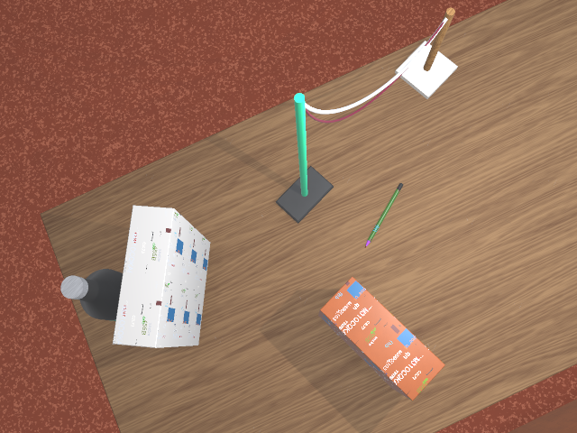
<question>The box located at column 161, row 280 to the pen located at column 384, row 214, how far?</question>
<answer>0.455 metres</answer>
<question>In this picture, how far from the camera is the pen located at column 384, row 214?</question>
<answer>1.017 metres</answer>
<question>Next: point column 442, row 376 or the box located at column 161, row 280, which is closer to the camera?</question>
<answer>the box located at column 161, row 280</answer>
